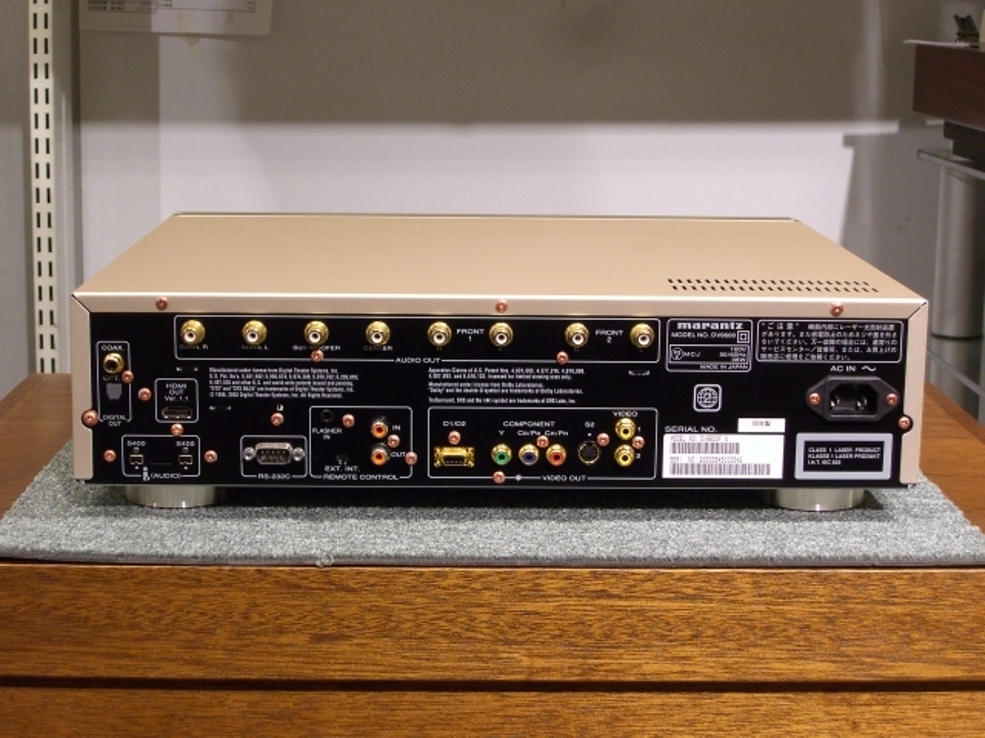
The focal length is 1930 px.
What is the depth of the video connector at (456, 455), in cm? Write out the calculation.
Endpoints: (433, 456), (474, 456)
Actual size ≈ 2.2 cm
Apparent size = 474 - 433 = 41 px
Distance = focal length × actual size / apparent size = 1930 × 2.2 / 41 = 103.6 cm
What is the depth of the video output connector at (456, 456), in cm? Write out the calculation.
Endpoints: (433, 456), (474, 456)
Actual size ≈ 2.1 cm
Apparent size = 474 - 433 = 41 px
Distance = focal length × actual size / apparent size = 1930 × 2.1 / 41 = 98.9 cm
